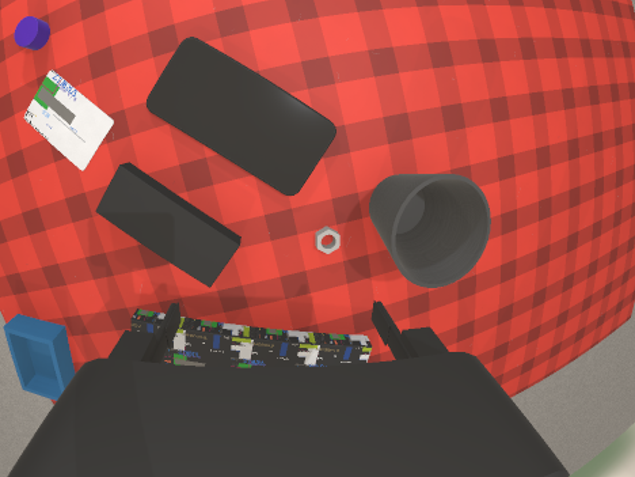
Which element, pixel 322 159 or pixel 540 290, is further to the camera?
pixel 540 290

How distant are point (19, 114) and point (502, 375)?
63.9 centimetres

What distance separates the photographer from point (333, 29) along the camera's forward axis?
246 millimetres

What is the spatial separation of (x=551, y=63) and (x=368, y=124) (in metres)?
0.24

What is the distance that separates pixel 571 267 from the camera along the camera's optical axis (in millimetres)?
375

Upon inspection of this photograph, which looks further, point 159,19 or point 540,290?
point 540,290

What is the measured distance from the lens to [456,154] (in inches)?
11.71

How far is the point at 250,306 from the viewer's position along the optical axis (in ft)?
1.01

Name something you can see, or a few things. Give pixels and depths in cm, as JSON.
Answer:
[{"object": "cup", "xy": [432, 224], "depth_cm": 29.0}, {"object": "cylinder", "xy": [31, 33], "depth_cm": 17.8}, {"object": "tray", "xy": [38, 356], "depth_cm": 28.9}, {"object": "block", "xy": [167, 224], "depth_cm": 25.0}, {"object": "nut", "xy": [331, 245], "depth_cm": 29.7}, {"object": "phone", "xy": [240, 116], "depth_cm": 24.8}]

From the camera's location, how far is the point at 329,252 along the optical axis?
0.963ft

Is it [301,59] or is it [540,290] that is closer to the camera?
[301,59]

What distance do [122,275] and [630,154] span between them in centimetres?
65.5

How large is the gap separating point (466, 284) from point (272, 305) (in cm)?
20.2

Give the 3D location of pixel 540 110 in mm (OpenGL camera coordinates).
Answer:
(244, 127, -300)

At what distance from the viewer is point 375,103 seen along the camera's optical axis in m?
0.27

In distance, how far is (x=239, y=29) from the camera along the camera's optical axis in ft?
0.77

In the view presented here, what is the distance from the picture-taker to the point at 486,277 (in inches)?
13.67

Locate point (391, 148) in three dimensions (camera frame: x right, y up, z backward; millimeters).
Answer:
(65, 75, -285)
